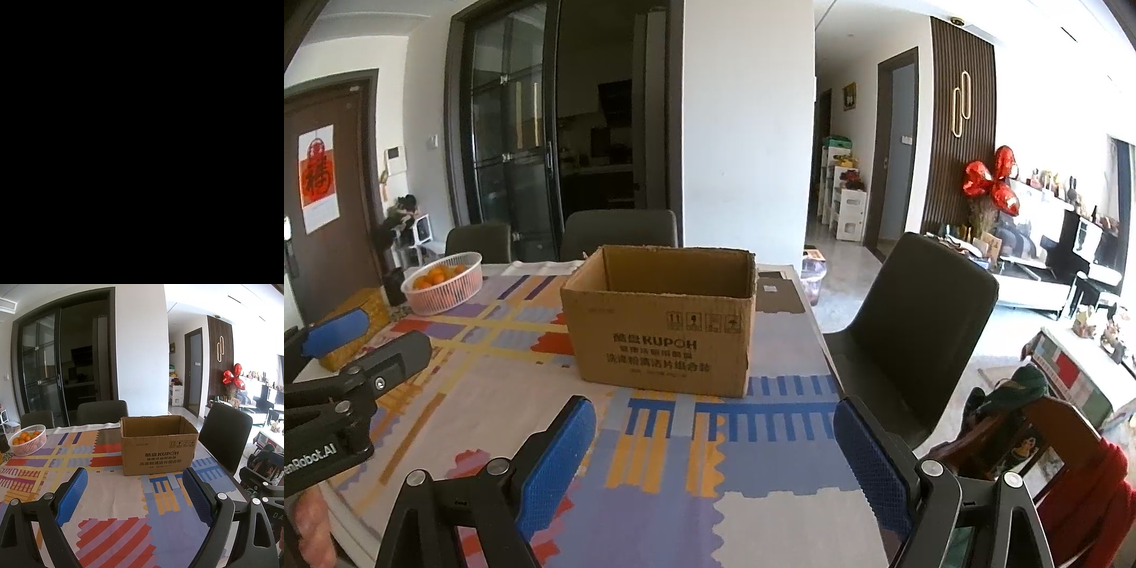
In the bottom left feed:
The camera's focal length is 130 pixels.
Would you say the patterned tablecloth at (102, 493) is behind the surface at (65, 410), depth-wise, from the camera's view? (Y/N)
N
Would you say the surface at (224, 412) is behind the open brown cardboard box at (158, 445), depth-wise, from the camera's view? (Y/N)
Y
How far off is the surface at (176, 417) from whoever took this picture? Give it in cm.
49.6 cm
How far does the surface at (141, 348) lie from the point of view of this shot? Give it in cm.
131.1 cm
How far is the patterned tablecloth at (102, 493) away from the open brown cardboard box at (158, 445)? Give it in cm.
21.8 cm
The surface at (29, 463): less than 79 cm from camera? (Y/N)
Y
